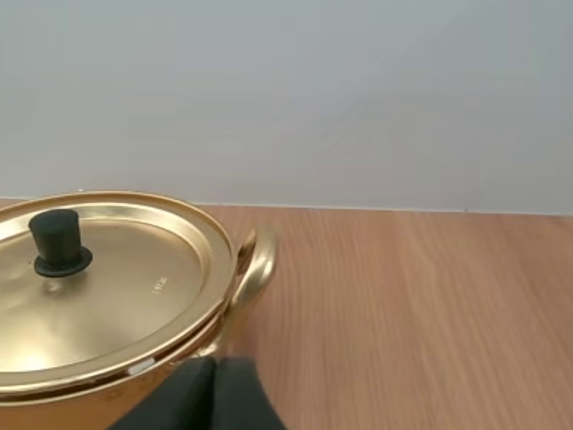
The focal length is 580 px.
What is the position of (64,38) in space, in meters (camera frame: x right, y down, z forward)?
(-0.167, -0.133, 0.438)

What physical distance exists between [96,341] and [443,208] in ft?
1.126

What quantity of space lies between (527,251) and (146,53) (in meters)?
0.323

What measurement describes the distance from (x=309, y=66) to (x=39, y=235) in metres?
0.254

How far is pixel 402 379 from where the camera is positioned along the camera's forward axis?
31.6cm

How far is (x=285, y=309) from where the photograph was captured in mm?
371

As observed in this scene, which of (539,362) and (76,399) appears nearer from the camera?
(76,399)

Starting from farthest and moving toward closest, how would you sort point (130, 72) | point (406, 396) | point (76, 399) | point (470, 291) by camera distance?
point (130, 72), point (470, 291), point (406, 396), point (76, 399)

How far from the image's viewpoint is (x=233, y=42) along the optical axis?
434 millimetres

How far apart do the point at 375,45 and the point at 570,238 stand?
213mm

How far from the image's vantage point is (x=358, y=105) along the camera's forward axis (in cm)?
45.4

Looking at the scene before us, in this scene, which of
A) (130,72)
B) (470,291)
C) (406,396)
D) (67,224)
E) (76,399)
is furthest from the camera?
(130,72)

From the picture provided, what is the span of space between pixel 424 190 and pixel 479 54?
4.56 inches

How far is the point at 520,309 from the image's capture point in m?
0.373

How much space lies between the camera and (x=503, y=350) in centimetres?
33.8

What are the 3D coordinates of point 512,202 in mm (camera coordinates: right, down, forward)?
(190, -10, 488)

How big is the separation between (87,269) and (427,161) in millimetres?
301

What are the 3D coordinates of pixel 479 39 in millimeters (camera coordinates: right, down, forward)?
(140, -127, 425)

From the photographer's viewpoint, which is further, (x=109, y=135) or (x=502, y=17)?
(x=109, y=135)

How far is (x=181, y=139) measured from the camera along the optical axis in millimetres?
476

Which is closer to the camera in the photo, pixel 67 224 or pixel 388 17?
pixel 67 224

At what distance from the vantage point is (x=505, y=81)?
439 millimetres

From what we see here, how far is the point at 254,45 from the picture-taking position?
434 mm
